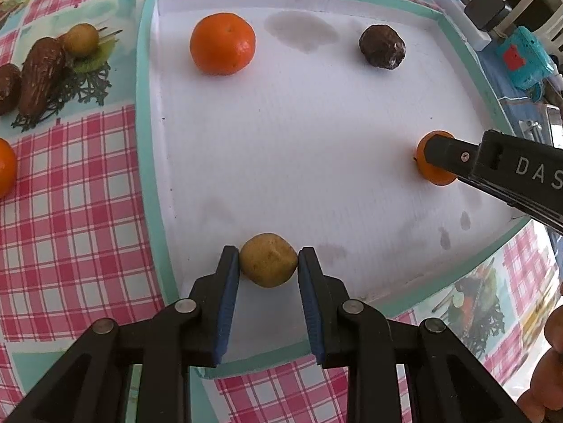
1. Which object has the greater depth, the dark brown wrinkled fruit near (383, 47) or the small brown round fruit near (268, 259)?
dark brown wrinkled fruit
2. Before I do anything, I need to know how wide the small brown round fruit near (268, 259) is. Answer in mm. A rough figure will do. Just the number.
26
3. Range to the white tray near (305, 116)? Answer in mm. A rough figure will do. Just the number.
164
